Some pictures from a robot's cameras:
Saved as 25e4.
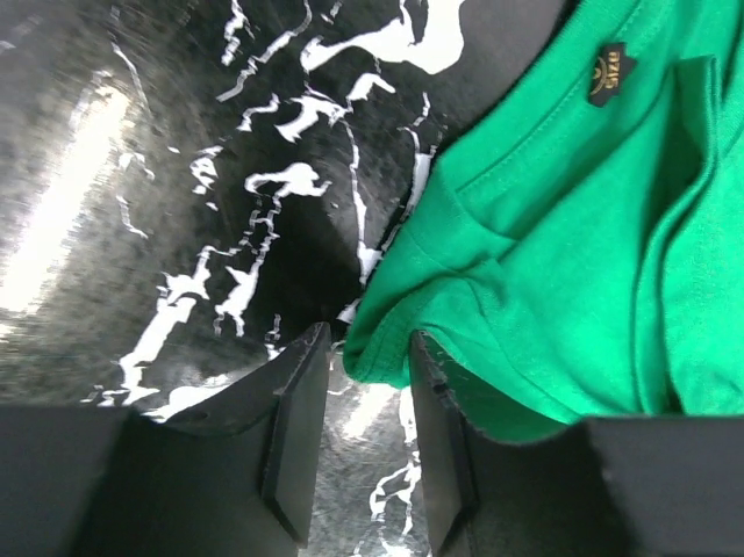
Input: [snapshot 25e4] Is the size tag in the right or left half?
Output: Right
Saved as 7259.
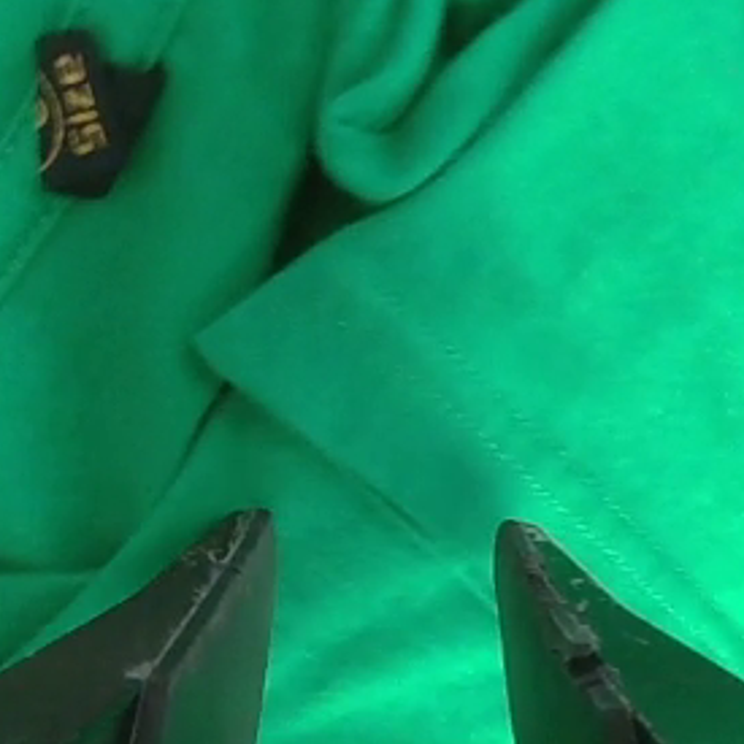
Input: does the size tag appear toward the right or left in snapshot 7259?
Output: Left
